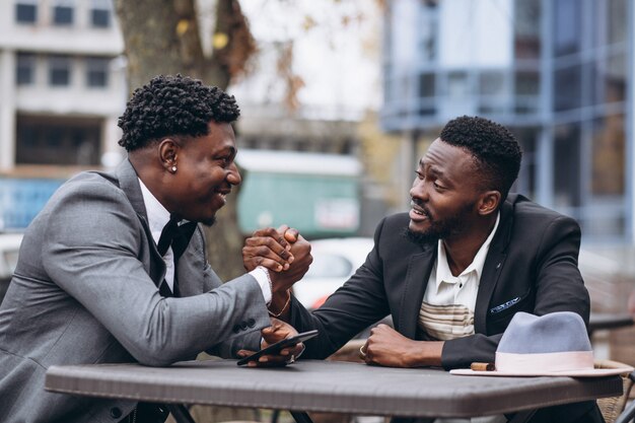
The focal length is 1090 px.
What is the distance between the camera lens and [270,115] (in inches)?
2489

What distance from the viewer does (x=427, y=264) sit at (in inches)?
153

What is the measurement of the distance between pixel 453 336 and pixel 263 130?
61750 millimetres

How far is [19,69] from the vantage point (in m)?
57.4

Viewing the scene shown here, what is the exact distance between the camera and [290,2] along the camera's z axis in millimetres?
9602

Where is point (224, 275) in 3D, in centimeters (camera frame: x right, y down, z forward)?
(-62, 43, 733)

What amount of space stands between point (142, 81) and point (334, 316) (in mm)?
3463

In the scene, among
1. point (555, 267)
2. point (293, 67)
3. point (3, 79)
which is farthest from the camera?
point (3, 79)

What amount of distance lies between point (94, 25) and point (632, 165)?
3696 cm

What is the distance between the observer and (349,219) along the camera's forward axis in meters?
32.8

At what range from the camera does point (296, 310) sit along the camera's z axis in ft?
12.5

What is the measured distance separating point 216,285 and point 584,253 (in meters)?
26.1

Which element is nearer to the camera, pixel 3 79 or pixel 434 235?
pixel 434 235

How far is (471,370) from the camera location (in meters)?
3.13

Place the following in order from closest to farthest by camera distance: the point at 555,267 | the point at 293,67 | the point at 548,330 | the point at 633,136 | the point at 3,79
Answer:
the point at 548,330 → the point at 555,267 → the point at 293,67 → the point at 633,136 → the point at 3,79

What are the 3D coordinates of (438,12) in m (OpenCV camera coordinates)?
(3.87, -6.35, 34.97)

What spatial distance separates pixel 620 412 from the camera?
415 centimetres

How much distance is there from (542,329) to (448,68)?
32611 millimetres

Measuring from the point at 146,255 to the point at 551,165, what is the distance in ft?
104

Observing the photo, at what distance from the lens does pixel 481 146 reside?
150 inches

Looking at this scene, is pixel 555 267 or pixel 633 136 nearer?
pixel 555 267

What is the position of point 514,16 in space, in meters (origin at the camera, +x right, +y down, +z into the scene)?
(5.98, -5.90, 33.16)

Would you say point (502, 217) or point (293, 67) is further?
point (293, 67)
